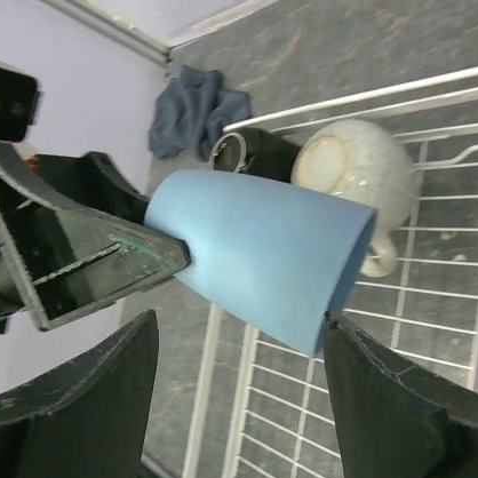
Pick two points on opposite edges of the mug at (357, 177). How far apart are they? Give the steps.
True span ≈ 10.1 cm
Edge pixels: (320, 129), (396, 228)
Apparent span = √((396 − 320)² + (228 − 129)²) = 125 px
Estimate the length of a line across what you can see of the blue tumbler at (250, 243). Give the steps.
True span ≈ 6.5 cm
Edge pixels: (224, 309), (276, 181)
Apparent span = √((276 − 224)² + (309 − 181)²) = 138 px
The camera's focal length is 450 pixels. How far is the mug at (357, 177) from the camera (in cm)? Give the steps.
Distance from the camera = focal length × true span ÷ apparent span = 450 × 10.1 ÷ 125 = 36.4 cm
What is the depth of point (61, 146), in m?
0.806
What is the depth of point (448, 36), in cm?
43.3
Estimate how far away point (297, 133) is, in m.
0.433
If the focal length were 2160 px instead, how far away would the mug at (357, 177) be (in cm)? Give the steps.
Distance from the camera = focal length × true span ÷ apparent span = 2160 × 10.1 ÷ 125 = 174.5 cm
